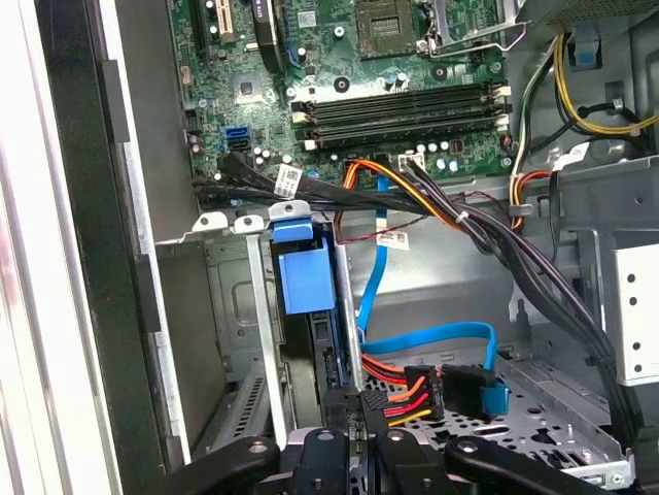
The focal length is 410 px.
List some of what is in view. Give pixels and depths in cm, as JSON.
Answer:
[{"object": "disk", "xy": [327, 356], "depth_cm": 18.4}, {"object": "grey drive cage", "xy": [242, 310], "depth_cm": 33.0}]

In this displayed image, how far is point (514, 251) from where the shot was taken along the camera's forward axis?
9.34 inches

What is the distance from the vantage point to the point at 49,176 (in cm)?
32.5

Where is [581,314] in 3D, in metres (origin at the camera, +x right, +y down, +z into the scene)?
(0.135, 0.033, 0.216)

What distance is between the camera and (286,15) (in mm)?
303

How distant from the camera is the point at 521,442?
0.717ft

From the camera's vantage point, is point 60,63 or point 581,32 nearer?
point 60,63

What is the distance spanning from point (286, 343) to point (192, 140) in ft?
0.607

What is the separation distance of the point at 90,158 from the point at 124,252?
3.8cm

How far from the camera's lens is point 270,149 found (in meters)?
0.309

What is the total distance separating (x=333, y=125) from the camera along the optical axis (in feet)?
1.008

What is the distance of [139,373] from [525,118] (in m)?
0.312

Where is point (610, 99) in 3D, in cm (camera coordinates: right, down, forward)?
(22.6, -12.2, 32.3)

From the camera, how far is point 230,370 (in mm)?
331

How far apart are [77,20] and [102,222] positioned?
0.248 feet

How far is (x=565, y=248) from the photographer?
1.048 feet

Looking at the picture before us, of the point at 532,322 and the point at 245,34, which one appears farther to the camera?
the point at 245,34

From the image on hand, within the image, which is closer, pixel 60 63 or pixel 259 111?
pixel 60 63
